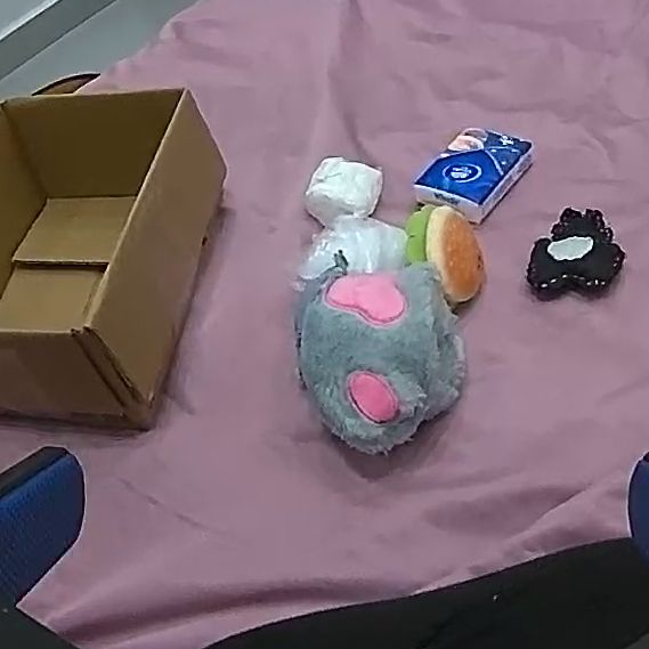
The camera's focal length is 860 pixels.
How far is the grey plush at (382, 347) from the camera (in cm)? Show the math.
Actual size ≈ 7.8 cm
Opposite edges: (307, 388), (450, 311)
Apparent size = √((450 - 307)² + (388 - 311)²) = 162 px
Depth = focal length × actual size / apparent size = 860 × 7.8 / 162 = 41.4 cm
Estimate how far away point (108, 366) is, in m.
0.418
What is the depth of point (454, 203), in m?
0.535
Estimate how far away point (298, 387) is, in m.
0.466
